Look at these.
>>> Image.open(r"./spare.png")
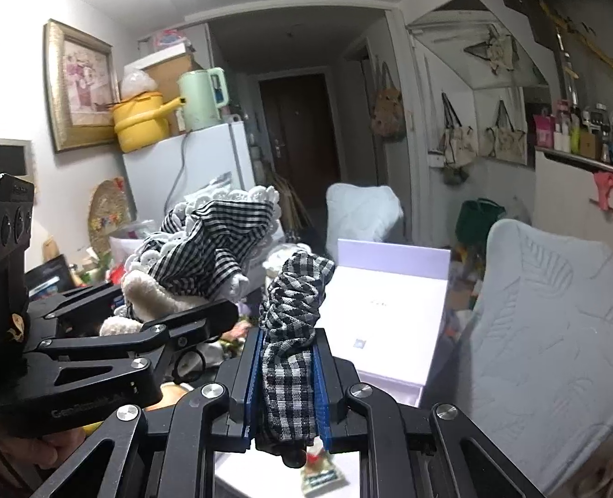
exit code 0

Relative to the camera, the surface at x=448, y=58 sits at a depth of 153.7 cm.
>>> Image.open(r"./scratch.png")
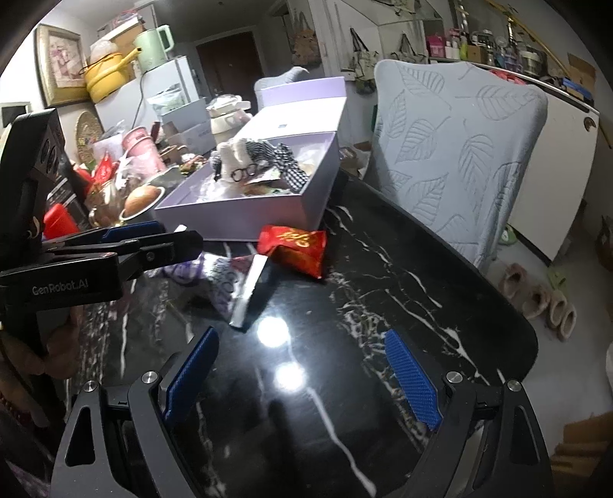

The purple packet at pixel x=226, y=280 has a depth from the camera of 19.2 cm.
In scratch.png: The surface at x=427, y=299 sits 17.5 cm from the camera.
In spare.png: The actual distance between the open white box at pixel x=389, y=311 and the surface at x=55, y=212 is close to 90.6 cm.
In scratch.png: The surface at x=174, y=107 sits 61.1 cm from the camera.
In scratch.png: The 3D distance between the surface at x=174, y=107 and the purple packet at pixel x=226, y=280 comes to 79.7 cm.
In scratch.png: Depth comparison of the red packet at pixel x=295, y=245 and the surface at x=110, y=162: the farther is the surface at x=110, y=162.
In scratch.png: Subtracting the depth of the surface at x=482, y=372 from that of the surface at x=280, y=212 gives 11.3 cm.
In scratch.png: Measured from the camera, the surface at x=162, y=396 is 6.2 cm away.
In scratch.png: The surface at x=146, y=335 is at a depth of 20.1 cm.
